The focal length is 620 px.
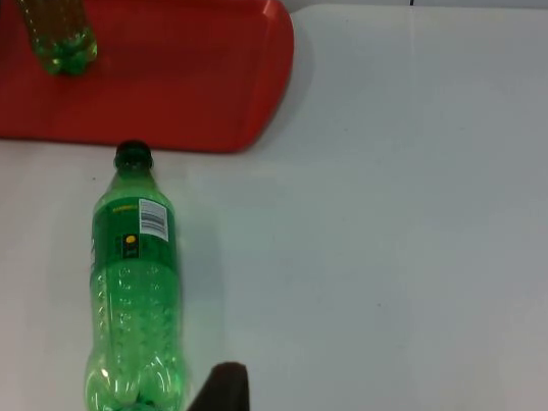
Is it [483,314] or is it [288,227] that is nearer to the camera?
[483,314]

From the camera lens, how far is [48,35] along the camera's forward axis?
627 millimetres

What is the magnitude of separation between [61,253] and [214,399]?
0.438 m

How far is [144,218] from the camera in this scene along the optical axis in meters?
0.448

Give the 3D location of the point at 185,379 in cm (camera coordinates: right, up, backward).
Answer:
(-6.1, -12.0, -42.4)

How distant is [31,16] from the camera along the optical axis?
613 millimetres

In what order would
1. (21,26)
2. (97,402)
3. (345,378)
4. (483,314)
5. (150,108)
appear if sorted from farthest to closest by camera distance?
(21,26), (150,108), (483,314), (345,378), (97,402)

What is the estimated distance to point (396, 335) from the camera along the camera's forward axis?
0.444 m

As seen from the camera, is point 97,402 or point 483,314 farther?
point 483,314

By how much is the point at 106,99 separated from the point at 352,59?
260 millimetres

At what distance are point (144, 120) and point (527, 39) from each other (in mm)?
421

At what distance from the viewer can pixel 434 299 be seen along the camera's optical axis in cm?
46.4

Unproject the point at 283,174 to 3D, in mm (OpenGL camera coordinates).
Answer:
(8, 27, -559)

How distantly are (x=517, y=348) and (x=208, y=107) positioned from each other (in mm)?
357

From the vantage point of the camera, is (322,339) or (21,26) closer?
(322,339)

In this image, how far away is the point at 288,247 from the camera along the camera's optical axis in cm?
50.2

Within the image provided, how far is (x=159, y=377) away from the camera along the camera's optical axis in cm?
38.5

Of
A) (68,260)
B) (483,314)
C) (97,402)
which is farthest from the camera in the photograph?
(68,260)

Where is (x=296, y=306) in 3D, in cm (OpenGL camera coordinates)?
(1.7, -7.6, -46.2)

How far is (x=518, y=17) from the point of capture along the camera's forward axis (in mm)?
721

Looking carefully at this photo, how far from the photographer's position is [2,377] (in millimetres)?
429

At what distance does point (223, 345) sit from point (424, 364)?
141 millimetres

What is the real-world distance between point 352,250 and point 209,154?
169 mm
